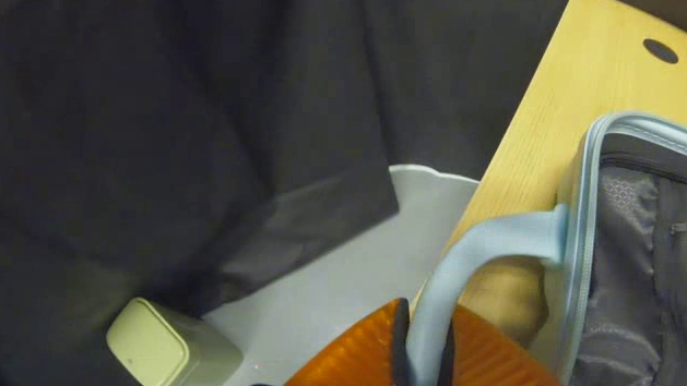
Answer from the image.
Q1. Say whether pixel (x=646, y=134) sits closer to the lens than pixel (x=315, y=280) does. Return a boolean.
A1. true

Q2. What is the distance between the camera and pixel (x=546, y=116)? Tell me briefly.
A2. Its depth is about 25.1 centimeters.

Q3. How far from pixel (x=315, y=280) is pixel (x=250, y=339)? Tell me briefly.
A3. They're about 27.4 centimeters apart.

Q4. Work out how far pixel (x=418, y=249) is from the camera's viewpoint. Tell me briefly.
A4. The depth is 90.2 centimeters.

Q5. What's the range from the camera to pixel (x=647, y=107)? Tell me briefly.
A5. Somewhere near 23.4 centimeters.

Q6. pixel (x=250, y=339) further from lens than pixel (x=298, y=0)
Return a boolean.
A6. true

